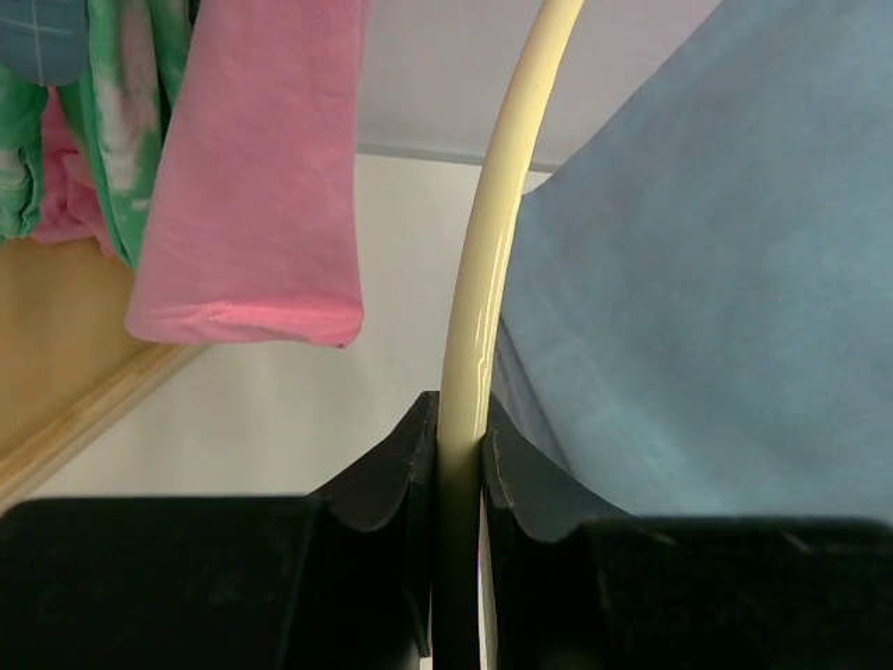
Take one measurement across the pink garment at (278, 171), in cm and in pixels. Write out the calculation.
True size ≈ 7.0 cm
Edge pixels: (159, 169), (352, 173)
Apparent size = √((352 − 159)² + (173 − 169)²) = 193 px
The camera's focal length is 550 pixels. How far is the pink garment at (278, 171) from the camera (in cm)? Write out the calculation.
Depth = focal length × true size / apparent size = 550 × 7.0 / 193 = 19.9 cm
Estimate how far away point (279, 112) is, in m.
0.197
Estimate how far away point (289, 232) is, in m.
0.218
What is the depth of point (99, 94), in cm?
19.1
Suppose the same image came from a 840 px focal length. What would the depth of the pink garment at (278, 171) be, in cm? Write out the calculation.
Depth = focal length × true size / apparent size = 840 × 7.0 / 193 = 30.5 cm
